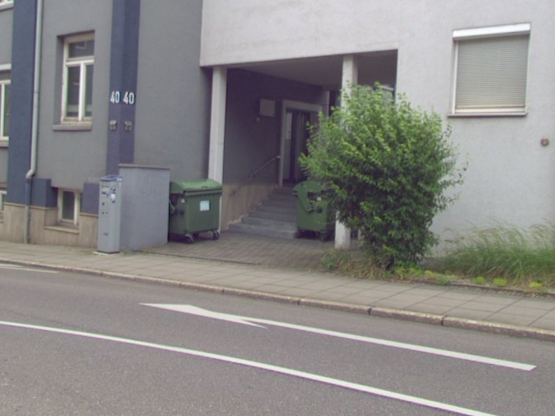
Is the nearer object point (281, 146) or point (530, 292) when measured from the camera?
point (530, 292)

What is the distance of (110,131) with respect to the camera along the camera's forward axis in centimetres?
1477

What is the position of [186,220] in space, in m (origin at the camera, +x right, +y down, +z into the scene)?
(-2.13, 0.28, 15.11)

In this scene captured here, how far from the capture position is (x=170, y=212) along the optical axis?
15.3 m

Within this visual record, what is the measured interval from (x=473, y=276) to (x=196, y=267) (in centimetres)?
493

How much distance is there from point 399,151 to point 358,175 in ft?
2.54

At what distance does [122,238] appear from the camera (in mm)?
14624

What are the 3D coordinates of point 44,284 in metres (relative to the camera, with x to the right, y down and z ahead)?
(-3.89, 1.24, 10.72)

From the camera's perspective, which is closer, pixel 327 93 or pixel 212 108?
pixel 212 108

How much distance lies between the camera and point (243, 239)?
53.5 feet

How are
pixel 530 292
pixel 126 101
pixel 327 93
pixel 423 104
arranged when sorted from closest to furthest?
pixel 530 292 → pixel 423 104 → pixel 126 101 → pixel 327 93

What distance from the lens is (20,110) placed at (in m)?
17.0

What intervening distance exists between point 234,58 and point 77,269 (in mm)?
6630

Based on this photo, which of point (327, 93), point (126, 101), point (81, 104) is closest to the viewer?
point (126, 101)

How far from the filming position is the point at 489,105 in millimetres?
12631

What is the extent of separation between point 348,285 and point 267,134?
9.63 meters

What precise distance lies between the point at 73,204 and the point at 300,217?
19.4ft

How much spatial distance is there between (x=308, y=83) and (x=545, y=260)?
1167 centimetres

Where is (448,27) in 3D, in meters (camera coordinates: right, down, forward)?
(3.28, -3.40, 12.84)

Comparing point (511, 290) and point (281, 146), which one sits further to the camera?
point (281, 146)

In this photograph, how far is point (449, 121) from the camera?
12879 mm

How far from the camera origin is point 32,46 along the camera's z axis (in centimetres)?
1666

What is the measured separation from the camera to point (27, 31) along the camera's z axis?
16695 mm
